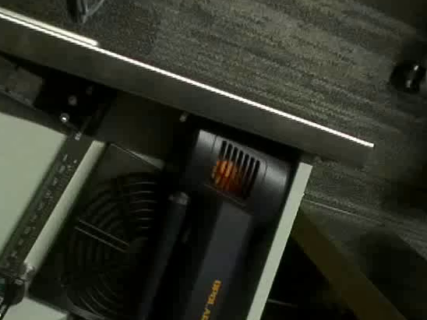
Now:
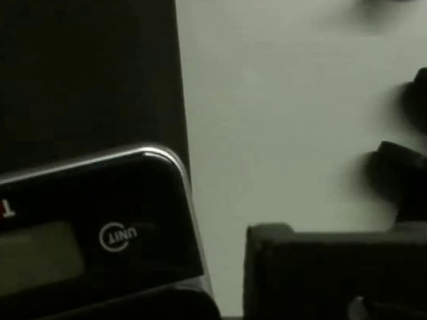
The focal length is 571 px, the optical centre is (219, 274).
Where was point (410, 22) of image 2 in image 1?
out of view
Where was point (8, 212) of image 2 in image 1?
out of view
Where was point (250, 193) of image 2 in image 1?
out of view
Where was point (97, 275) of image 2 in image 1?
out of view
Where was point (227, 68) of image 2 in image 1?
out of view
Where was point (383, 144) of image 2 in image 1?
out of view
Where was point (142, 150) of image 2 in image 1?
out of view
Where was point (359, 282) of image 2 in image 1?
out of view
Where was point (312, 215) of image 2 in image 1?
out of view
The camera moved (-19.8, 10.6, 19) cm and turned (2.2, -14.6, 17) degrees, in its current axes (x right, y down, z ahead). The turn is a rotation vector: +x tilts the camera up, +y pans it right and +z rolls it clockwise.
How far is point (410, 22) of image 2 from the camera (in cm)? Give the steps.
Match in image 1: out of view, so can't triangulate
Estimated depth ~ 23.2 cm
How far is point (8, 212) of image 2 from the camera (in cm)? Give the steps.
Match in image 1: out of view, so can't triangulate
Estimated depth ~ 19.6 cm
